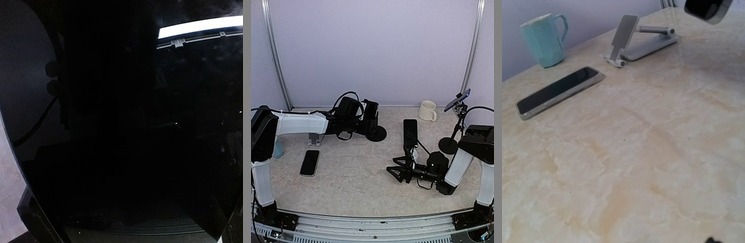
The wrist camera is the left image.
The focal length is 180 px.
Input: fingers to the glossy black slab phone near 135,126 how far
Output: 0.069 metres
